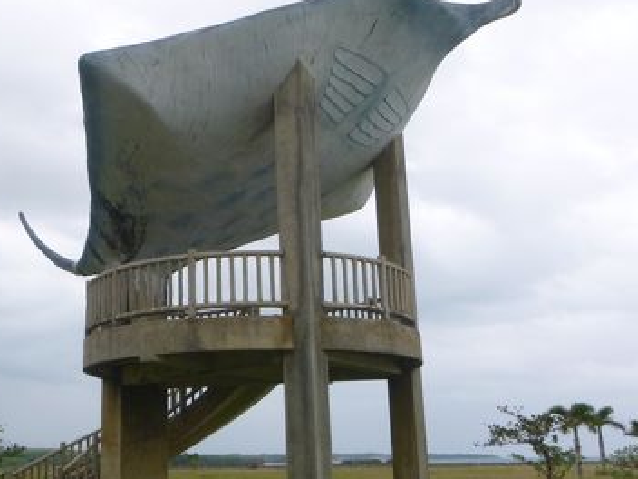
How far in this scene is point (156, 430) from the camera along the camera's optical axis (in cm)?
1916

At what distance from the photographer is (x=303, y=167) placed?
15.2 meters

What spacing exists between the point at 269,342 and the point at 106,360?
333 centimetres

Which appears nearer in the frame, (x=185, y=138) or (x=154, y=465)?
(x=185, y=138)

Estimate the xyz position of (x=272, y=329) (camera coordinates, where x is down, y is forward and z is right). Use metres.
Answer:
(1.41, 14.51, -0.73)

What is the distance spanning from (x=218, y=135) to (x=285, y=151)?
1544 mm

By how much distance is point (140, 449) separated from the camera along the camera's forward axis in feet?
61.6

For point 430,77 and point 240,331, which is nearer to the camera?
point 240,331

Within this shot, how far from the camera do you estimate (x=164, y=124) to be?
49.7 ft

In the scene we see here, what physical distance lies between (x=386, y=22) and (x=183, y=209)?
535 centimetres

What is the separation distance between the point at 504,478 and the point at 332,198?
3527cm

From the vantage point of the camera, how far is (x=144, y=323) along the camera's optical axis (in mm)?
15173

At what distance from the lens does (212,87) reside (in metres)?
15.4

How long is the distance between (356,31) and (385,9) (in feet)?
2.26

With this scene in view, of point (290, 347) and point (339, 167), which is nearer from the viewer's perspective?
point (290, 347)

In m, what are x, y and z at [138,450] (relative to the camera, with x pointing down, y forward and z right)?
(4.35, 18.75, -3.71)

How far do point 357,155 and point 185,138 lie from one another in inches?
163

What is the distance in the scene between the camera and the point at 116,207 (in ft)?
59.0

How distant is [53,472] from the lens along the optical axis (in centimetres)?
2185

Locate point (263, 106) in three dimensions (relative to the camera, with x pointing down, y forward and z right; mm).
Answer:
(-2319, 15985, -966)

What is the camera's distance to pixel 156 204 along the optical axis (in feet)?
58.8
